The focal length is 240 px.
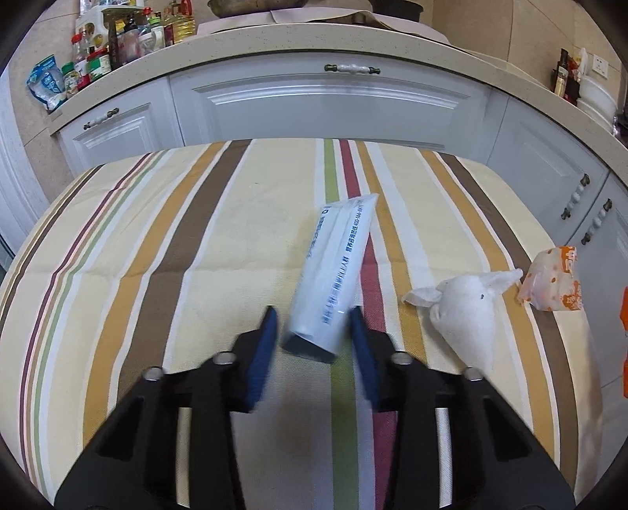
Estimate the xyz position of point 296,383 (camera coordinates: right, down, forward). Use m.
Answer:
(-0.009, 0.064, 0.108)

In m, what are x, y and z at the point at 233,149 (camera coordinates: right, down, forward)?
(-0.103, -0.131, 0.274)

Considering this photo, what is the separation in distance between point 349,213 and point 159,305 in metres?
0.136

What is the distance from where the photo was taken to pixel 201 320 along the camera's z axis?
12.8 cm

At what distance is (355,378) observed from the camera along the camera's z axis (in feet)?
0.358

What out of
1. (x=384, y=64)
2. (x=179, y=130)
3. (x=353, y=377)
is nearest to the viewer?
(x=353, y=377)

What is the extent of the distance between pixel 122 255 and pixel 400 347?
222 mm

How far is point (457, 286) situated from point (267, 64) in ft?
1.634

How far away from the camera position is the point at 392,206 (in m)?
0.198

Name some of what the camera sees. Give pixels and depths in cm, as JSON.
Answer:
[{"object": "striped tablecloth", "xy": [156, 235], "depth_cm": 17.5}, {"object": "white tube", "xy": [333, 271], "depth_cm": 12.4}]

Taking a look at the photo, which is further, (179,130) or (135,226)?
(179,130)

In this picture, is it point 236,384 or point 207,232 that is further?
point 207,232

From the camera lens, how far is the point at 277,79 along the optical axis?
398 mm

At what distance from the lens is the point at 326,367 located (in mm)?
113

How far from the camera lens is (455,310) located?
104 mm

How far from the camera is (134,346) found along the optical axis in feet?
0.367

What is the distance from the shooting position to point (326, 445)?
3.41 inches

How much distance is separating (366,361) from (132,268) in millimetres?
178
